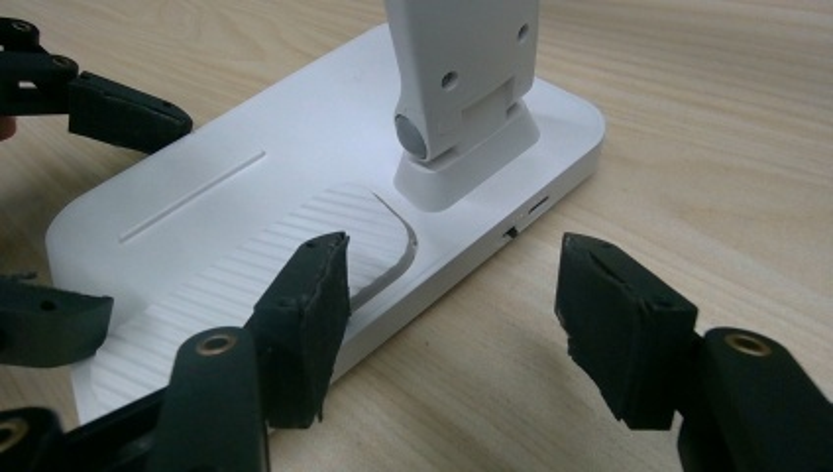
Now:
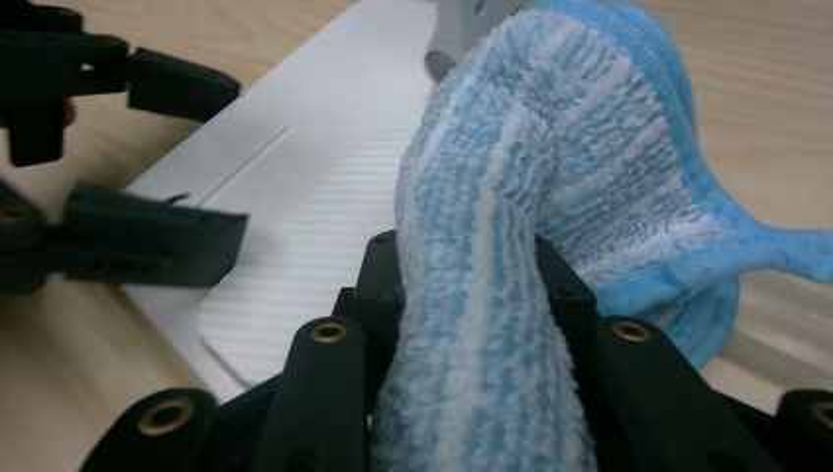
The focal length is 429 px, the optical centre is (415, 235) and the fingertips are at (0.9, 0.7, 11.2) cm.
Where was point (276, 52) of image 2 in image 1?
[282, 73]
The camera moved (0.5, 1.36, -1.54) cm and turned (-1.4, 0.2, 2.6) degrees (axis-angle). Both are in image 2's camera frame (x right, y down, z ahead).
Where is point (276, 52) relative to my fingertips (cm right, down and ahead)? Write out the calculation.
Match in image 1: (282, 73)
Lens distortion: small
Corrected for the turn = (282, 73) rotated by (1.4, -0.2, -2.6) degrees = (272, 67)
Disparity in y = 67 − 52 = 15 px
Pixels from centre = 67 − 235 = -168 px
Depth = (focal length × move down − pixels from centre × move ahead) / disparity = (429 × 1.36 − (-168) × (-1.54)) / 15 = (583.44 − 258.72) / 15 = 324.72 / 15 = 21.6 cm
Right of the camera = (x − centre x) × depth / focal length = (276 − 415) × 21.6 / 429 = -7.0 cm
Down from the camera = (y − centre y) × depth / focal length = (52 − 235) × 21.6 / 429 = -9.2 cm
From the fingertips = (right, down, depth) − fingertips = (-7.0, -9.2, 21.6) − (0.9, 0.7, 11.2) = (-7.9, -9.9, 10.4) cm
Between the fingers? no
